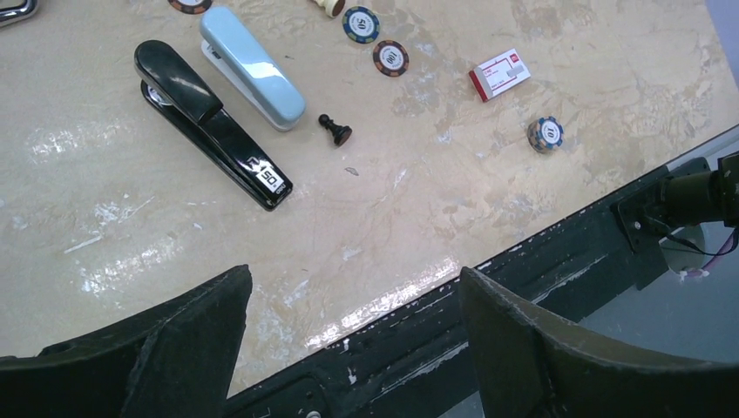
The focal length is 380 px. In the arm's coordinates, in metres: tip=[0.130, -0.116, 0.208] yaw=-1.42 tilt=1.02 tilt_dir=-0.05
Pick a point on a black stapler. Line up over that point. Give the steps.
Black stapler: pixel (175, 91)
Where the gripper would land: (295, 270)
Offset right in the image ≈ -0.095 m
Offset up in the image ≈ 0.125 m
Image right, in the arm's axes = (cos(yaw), sin(yaw)) = (cos(-1.42), sin(-1.42)) = (0.150, -0.989)
Image up, in the arm's axes = (-sin(yaw), cos(yaw)) = (0.989, 0.150)
Move = offset right * image right + offset up * image up = -0.095 * (0.150, -0.989) + 0.125 * (0.989, 0.150) = (0.109, 0.113) m
Target = tip + move = (0.130, -0.116) + (0.109, 0.113) = (0.239, -0.003) m
Distance to move = sqrt(0.109^2 + 0.113^2) = 0.157 m
Lined up already (within 0.02 m)? 0.157 >= 0.02, so no
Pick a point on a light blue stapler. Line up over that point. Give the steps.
Light blue stapler: pixel (234, 51)
Where the gripper would land: (295, 270)
Offset right in the image ≈ -0.059 m
Offset up in the image ≈ 0.170 m
Image right, in the arm's axes = (cos(yaw), sin(yaw)) = (cos(-1.42), sin(-1.42)) = (0.150, -0.989)
Image up, in the arm's axes = (-sin(yaw), cos(yaw)) = (0.989, 0.150)
Move = offset right * image right + offset up * image up = -0.059 * (0.150, -0.989) + 0.170 * (0.989, 0.150) = (0.159, 0.084) m
Target = tip + move = (0.130, -0.116) + (0.159, 0.084) = (0.289, -0.032) m
Distance to move = sqrt(0.159^2 + 0.084^2) = 0.180 m
Lined up already (within 0.02 m)? 0.180 >= 0.02, so no
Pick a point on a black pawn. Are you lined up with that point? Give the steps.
Black pawn: pixel (340, 131)
Where the gripper would land: (295, 270)
Offset right in the image ≈ 0.035 m
Offset up in the image ≈ 0.128 m
Image right, in the arm's axes = (cos(yaw), sin(yaw)) = (cos(-1.42), sin(-1.42)) = (0.150, -0.989)
Image up, in the arm's axes = (-sin(yaw), cos(yaw)) = (0.989, 0.150)
Move = offset right * image right + offset up * image up = 0.035 * (0.150, -0.989) + 0.128 * (0.989, 0.150) = (0.132, -0.015) m
Target = tip + move = (0.130, -0.116) + (0.132, -0.015) = (0.262, -0.131) m
Distance to move = sqrt(0.132^2 + (-0.015)^2) = 0.133 m
Lined up (within 0.02 m)? 0.133 >= 0.02, so no
